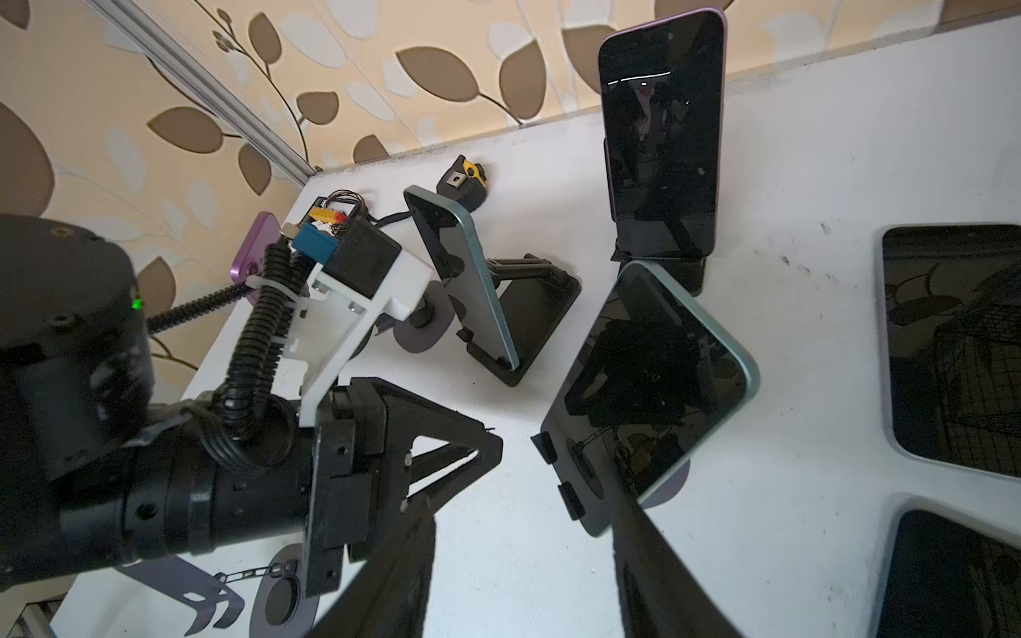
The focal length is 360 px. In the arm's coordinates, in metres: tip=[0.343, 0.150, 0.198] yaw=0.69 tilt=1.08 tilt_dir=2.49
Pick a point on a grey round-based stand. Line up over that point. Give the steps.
Grey round-based stand: pixel (282, 610)
Spot straight below the gripper: (629, 534)
Error right in the picture ≈ -0.313 m
Error up in the picture ≈ -0.051 m
Picture right, in the arm's axes = (cos(yaw), sin(yaw)) = (cos(0.69), sin(0.69)) = (0.771, 0.637)
Picture up, in the arm's axes = (-sin(yaw), cos(yaw)) = (-0.637, 0.771)
Move = error right × picture right + error up × picture up = -0.313 × (0.771, 0.637) + (-0.051) × (-0.637, 0.771) = (-0.209, -0.239) m
Target = tip + move = (0.343, 0.150) + (-0.209, -0.239) = (0.134, -0.089) m
Length of the move = √((-0.209)² + (-0.239)²) = 0.317 m
Lined up to begin with (within 0.02 m)? 0.317 ≥ 0.02, so no
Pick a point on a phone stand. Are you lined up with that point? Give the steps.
Phone stand: pixel (536, 293)
Spot straight below the gripper: (629, 534)
Error right in the picture ≈ -0.057 m
Error up in the picture ≈ 0.193 m
Picture right, in the arm's axes = (cos(yaw), sin(yaw)) = (cos(0.69), sin(0.69)) = (0.771, 0.637)
Picture up, in the arm's axes = (-sin(yaw), cos(yaw)) = (-0.637, 0.771)
Move = error right × picture right + error up × picture up = -0.057 × (0.771, 0.637) + 0.193 × (-0.637, 0.771) = (-0.167, 0.112) m
Target = tip + move = (0.343, 0.150) + (-0.167, 0.112) = (0.176, 0.262) m
Length of the move = √((-0.167)² + 0.112²) = 0.201 m
Lined up (within 0.02 m)? 0.201 ≥ 0.02, so no
